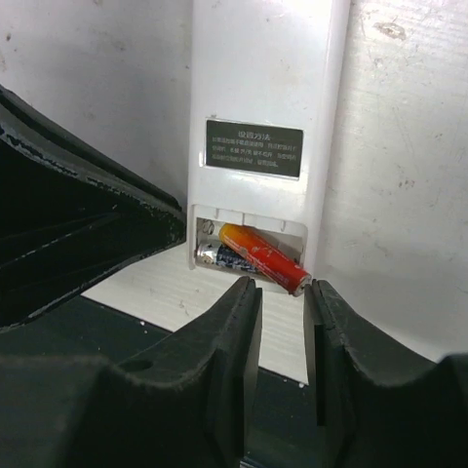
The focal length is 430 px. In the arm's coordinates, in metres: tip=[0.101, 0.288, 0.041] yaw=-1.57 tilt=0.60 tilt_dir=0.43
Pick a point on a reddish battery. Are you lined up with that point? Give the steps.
Reddish battery: at (240, 238)
Spot straight below the gripper: (290, 272)
Gap right in the picture ≈ -0.022 m
Gap up in the picture ≈ 0.009 m
Picture right, in the arm's axes = (cos(yaw), sin(yaw)) = (cos(-1.57), sin(-1.57)) = (0.001, -1.000)
Picture up, in the arm's axes = (-sin(yaw), cos(yaw)) = (1.000, 0.001)
Move = gap right × picture right + gap up × picture up = -0.022 × (0.001, -1.000) + 0.009 × (1.000, 0.001) = (0.009, 0.022) m
New position = tip + move = (0.101, 0.288) + (0.009, 0.022) = (0.110, 0.310) m
Length of the move = √(0.009² + 0.022²) = 0.024 m
Lined up (within 0.02 m)? 0.024 ≥ 0.02, so no
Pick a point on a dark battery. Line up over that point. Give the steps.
Dark battery: at (214, 253)
Spot straight below the gripper: (290, 272)
Gap right in the picture ≈ -0.034 m
Gap up in the picture ≈ 0.001 m
Picture right, in the arm's axes = (cos(yaw), sin(yaw)) = (cos(-1.57), sin(-1.57)) = (0.001, -1.000)
Picture up, in the arm's axes = (-sin(yaw), cos(yaw)) = (1.000, 0.001)
Move = gap right × picture right + gap up × picture up = -0.034 × (0.001, -1.000) + 0.001 × (1.000, 0.001) = (0.001, 0.034) m
New position = tip + move = (0.101, 0.288) + (0.001, 0.034) = (0.102, 0.322) m
Length of the move = √(0.001² + 0.034²) = 0.034 m
Lined up before moving (within 0.02 m)? 0.034 ≥ 0.02, so no
